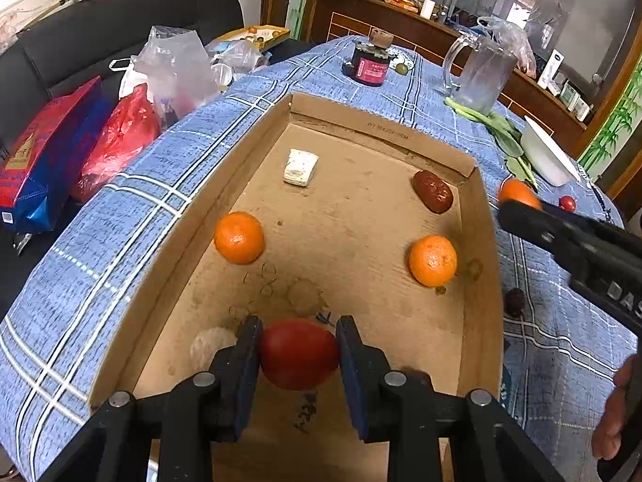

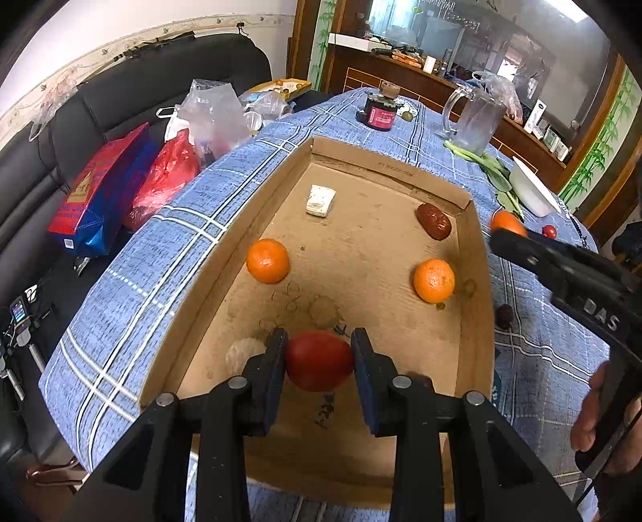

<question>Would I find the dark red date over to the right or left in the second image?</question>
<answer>right</answer>
